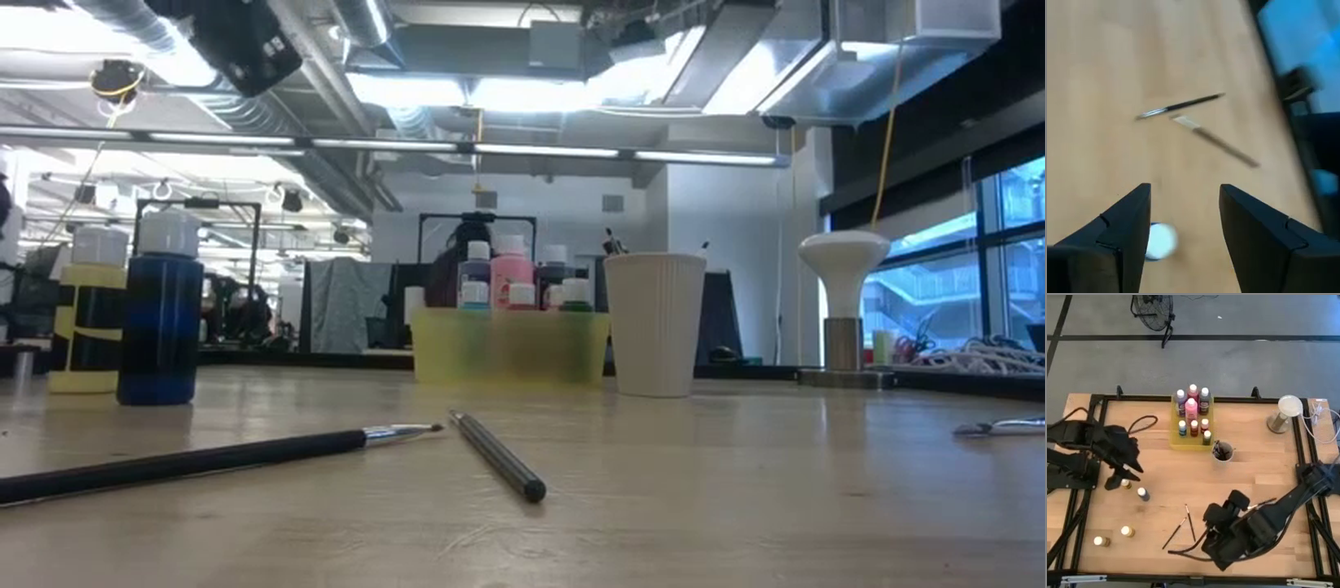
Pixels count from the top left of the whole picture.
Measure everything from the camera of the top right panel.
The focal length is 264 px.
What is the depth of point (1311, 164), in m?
0.417
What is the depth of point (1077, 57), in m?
0.366
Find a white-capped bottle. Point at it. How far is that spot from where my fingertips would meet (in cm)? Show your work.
Where the fingertips would meet: at (1184, 195), depth ≈ 11.0 cm
White-capped bottle: at (1159, 241), depth ≈ 21.4 cm
Ahead = object depth − fingertip depth = 21.4 − 11.0 = 10.4 cm
Right of the fingertips ≈ -1.0 cm
Down from the fingertips ≈ 5.6 cm
Total distance = √(ahead² + right² + down²) = √(10.4² + (-1.0)² + 5.6²) = 11.9 cm
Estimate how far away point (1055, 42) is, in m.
0.364
